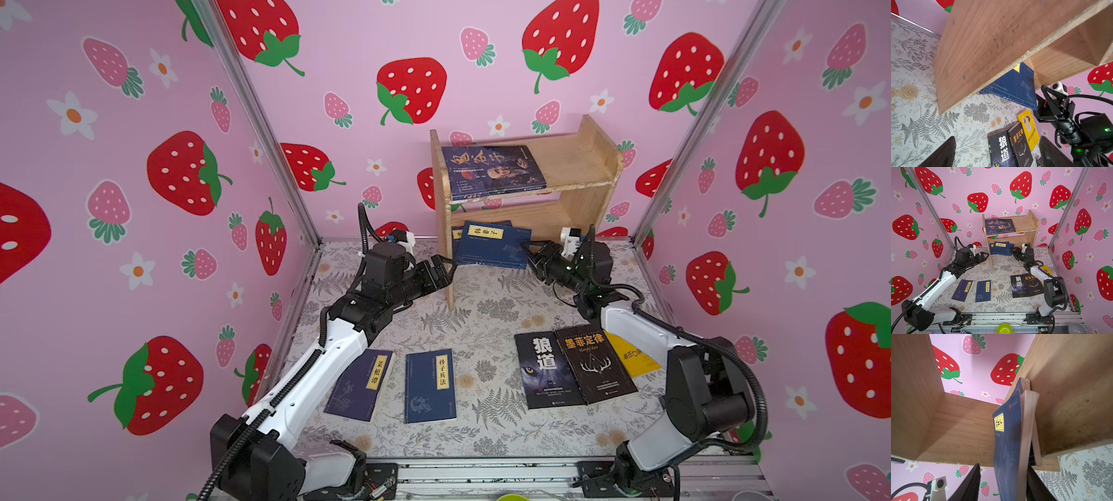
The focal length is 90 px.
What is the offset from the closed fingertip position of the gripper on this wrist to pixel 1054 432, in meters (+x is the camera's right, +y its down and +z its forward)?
(0.053, -0.035, 0.000)

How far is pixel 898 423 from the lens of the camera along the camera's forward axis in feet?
0.50

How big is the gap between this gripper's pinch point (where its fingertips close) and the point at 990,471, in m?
0.73

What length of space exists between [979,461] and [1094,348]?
0.28 m

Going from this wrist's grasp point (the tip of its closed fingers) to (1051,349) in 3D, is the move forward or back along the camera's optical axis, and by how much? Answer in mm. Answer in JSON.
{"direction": "forward", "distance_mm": 29}

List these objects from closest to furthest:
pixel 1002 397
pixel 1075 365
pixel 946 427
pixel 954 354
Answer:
1. pixel 1075 365
2. pixel 946 427
3. pixel 954 354
4. pixel 1002 397

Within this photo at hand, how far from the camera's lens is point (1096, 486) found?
22.2cm

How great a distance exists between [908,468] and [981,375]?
72.4cm

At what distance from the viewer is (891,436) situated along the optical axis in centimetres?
14.4

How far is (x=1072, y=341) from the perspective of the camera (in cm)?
9.4

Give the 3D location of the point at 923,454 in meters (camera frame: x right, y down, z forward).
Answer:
(-0.188, 0.082, 0.226)

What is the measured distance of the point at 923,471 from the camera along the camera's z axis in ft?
2.05

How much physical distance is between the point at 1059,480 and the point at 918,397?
1.471 feet

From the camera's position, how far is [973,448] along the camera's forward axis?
265 mm

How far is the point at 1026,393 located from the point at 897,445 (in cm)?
22.4

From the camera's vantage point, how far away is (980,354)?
0.35 metres

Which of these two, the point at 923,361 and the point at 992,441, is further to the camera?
the point at 992,441

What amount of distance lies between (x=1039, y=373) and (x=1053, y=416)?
7.2 cm

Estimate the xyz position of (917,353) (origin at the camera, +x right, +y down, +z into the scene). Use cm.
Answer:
(-15.0, -10.6, 16.3)

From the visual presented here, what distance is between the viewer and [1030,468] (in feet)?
0.28

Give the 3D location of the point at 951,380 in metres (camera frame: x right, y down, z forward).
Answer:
(-0.272, -0.186, 0.499)

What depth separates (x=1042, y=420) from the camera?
0.12 meters

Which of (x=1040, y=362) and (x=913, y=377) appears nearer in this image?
(x=1040, y=362)

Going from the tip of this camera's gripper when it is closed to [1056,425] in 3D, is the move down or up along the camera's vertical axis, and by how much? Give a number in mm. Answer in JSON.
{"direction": "up", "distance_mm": 41}

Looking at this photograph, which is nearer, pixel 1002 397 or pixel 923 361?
pixel 923 361

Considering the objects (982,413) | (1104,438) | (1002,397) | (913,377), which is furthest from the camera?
(1002,397)

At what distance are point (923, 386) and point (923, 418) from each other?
0.07 m
